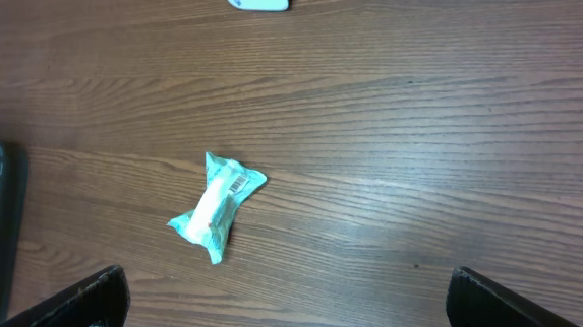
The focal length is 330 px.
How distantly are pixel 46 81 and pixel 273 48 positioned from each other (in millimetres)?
439

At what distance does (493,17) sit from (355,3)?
0.152 meters

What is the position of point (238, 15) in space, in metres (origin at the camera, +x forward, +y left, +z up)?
(0.458, 0.074, 0.207)

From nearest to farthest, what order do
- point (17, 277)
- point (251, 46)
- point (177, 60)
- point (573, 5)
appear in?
point (573, 5)
point (251, 46)
point (177, 60)
point (17, 277)

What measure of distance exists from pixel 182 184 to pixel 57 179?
255 millimetres

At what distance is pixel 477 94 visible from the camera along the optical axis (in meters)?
0.348

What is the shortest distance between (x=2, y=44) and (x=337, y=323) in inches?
31.18

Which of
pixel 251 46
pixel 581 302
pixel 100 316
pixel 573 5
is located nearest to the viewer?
pixel 100 316

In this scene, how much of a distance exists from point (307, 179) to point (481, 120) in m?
0.197

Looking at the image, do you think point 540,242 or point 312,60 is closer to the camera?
point 540,242

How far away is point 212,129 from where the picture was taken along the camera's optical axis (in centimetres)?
45.2

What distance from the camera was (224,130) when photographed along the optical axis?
0.445 meters

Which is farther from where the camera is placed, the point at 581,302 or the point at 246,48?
the point at 246,48

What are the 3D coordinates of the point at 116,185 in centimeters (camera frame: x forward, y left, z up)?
(49.8, 26.7, -3.3)

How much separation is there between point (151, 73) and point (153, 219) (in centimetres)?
22.1

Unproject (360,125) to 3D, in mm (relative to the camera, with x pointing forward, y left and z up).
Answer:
(385, -80, 44)

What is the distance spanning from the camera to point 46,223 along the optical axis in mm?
539

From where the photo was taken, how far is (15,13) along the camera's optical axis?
630 millimetres

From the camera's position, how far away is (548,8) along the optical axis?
335mm

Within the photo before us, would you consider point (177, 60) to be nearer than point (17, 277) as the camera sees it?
Yes

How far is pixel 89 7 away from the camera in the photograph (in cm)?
56.3

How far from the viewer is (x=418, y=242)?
0.352m

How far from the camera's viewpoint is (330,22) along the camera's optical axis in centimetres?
41.1
